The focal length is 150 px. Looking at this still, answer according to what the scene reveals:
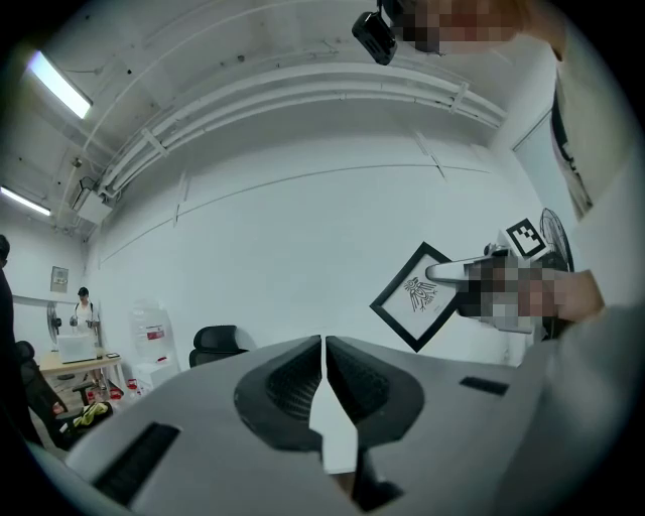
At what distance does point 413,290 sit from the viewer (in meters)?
0.24

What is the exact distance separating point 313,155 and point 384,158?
0.61m

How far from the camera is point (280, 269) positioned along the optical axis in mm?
961

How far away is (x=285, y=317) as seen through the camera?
35.12 inches

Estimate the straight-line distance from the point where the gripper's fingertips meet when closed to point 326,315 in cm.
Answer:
82.5

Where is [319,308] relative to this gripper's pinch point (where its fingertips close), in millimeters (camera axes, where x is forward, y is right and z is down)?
(783, -25, 251)

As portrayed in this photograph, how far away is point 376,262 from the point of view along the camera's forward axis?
93.3cm

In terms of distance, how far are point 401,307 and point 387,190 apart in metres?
1.06

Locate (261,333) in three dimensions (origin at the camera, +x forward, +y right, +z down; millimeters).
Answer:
(877, -390, 475)

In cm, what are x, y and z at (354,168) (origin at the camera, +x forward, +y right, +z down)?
(110.8, 25.2, -72.2)

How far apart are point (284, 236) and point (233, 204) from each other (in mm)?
566

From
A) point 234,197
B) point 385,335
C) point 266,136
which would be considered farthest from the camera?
point 266,136

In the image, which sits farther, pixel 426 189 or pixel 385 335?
pixel 426 189

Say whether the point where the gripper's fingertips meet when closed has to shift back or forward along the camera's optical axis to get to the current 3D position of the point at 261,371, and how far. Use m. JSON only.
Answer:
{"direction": "back", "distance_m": 0.051}

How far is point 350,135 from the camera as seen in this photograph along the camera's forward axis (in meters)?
1.21

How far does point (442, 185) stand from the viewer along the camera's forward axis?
3.408 feet

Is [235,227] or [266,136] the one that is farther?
[266,136]

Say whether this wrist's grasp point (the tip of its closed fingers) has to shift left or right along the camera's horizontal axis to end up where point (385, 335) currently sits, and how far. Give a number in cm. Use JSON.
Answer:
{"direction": "right", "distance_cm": 37.2}

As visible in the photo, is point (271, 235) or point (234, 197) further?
point (234, 197)

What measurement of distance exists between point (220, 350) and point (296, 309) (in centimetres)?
57.6

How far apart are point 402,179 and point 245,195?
1278 millimetres

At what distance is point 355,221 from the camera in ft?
3.29

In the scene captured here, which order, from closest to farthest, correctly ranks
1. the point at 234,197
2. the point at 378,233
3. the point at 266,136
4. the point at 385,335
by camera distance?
the point at 385,335, the point at 378,233, the point at 234,197, the point at 266,136

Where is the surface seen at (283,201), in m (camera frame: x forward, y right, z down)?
(1.074, -0.291, -0.428)

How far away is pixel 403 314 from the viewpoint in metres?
0.24

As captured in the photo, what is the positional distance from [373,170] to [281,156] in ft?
2.64

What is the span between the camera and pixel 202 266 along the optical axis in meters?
1.00
